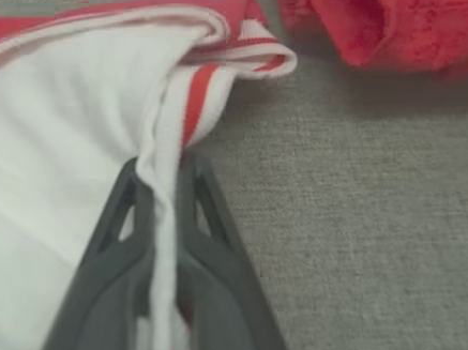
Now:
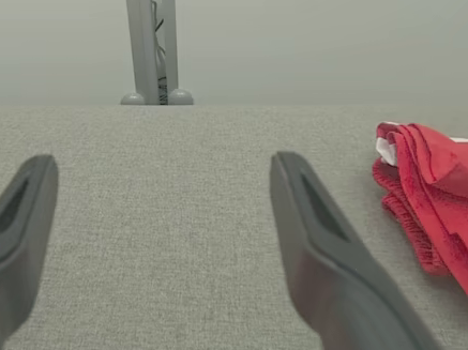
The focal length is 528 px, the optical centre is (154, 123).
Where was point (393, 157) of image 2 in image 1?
out of view
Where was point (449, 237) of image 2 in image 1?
out of view
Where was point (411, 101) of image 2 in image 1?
out of view
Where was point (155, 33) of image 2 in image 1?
out of view
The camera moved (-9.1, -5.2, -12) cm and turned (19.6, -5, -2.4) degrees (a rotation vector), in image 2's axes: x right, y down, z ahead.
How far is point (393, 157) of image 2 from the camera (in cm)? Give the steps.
Same point in image 1: out of view, so can't triangulate
Depth ≈ 33.3 cm
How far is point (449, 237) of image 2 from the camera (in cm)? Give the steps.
Same point in image 1: out of view, so can't triangulate
Depth ≈ 27.9 cm
